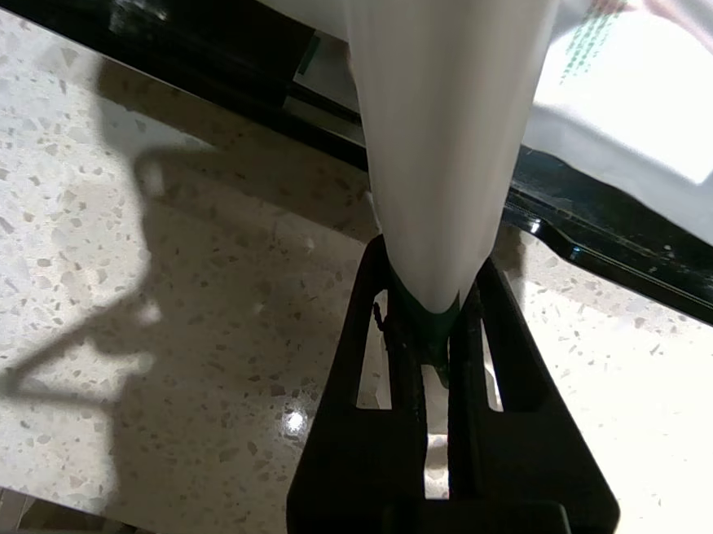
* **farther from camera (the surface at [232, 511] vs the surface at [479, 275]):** the surface at [232, 511]
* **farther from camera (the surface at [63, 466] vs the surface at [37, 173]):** the surface at [63, 466]
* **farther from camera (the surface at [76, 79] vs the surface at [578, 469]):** the surface at [76, 79]
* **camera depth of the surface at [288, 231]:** 16.4 cm
